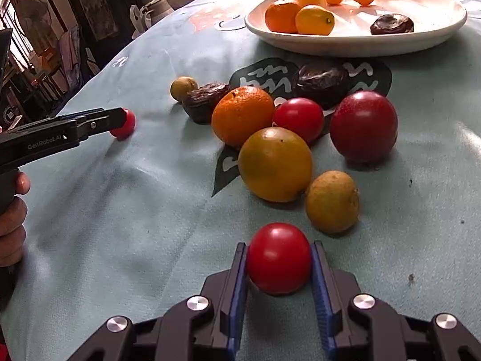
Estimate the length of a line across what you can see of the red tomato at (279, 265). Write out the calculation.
True span ~ 3.2 cm
Edges: (279, 222), (279, 295)
Span in the image = 295 - 222 = 73 px
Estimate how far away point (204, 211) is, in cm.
16.2
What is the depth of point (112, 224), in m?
0.175
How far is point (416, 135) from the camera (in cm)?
15.9
